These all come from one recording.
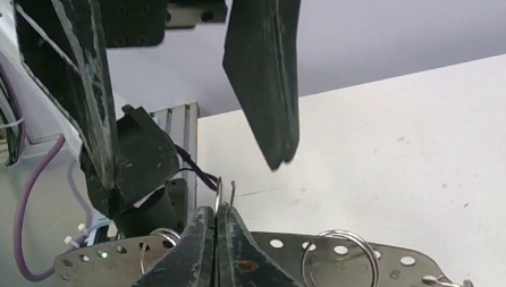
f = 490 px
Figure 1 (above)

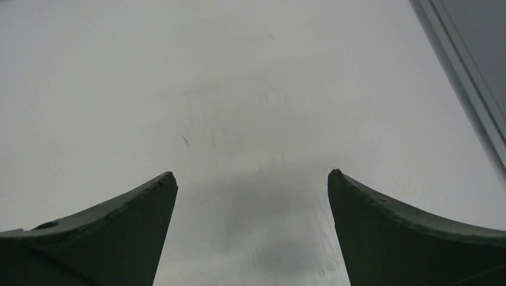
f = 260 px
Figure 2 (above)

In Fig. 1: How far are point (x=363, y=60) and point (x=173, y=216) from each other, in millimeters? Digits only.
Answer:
438
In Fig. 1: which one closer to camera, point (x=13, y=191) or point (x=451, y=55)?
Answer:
point (x=13, y=191)
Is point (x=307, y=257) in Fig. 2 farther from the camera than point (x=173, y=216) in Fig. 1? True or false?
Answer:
False
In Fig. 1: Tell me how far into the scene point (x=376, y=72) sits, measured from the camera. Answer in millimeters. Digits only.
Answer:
816
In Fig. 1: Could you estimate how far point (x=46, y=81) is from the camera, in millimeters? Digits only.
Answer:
177
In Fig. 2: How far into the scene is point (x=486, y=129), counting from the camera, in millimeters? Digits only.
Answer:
249
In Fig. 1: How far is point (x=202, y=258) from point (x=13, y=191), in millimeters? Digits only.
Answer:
654
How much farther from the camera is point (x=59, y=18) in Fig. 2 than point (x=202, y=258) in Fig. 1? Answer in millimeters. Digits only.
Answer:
237
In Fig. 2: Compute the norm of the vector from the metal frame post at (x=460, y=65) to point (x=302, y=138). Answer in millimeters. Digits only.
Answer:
192
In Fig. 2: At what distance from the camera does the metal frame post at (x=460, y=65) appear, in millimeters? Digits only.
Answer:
275
